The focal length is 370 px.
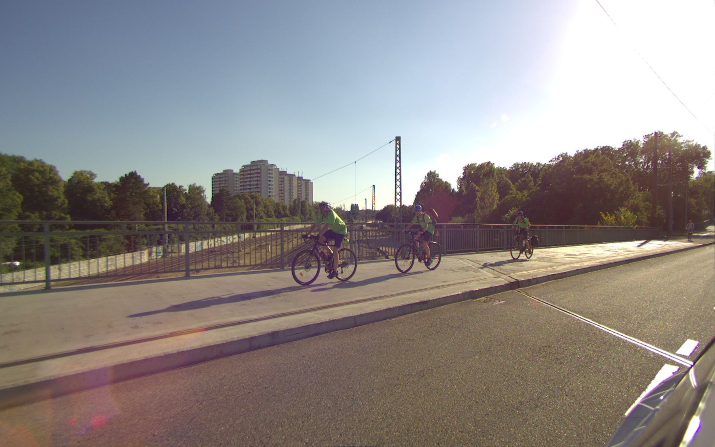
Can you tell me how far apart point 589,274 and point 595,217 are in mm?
37200

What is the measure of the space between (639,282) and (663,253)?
1232 centimetres

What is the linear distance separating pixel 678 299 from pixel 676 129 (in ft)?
261

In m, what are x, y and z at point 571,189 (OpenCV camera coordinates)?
(26.44, -3.45, 44.61)

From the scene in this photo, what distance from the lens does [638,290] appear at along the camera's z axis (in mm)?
8260

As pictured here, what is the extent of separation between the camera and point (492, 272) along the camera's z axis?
9.46 metres

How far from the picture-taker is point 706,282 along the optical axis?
948 centimetres

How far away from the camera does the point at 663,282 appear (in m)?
9.44

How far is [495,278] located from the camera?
8.58m

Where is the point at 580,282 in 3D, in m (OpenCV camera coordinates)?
(5.68, 1.52, 9.22)

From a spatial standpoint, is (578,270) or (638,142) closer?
(578,270)

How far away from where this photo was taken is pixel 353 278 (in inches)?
327

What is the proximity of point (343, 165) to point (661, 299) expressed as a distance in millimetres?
22578

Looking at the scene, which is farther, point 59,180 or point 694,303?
point 59,180

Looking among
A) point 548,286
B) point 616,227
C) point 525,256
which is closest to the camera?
point 548,286

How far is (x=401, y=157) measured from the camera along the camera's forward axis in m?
27.8

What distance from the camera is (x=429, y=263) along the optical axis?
387 inches

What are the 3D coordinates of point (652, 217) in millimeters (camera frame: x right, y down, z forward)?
(32118, -195, 39587)

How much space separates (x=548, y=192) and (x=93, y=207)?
8070 centimetres

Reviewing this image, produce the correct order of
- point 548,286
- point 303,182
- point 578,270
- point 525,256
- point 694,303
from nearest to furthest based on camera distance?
point 694,303, point 548,286, point 578,270, point 525,256, point 303,182

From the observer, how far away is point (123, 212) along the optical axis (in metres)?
73.0

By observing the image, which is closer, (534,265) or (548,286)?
(548,286)

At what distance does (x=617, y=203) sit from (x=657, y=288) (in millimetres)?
37261
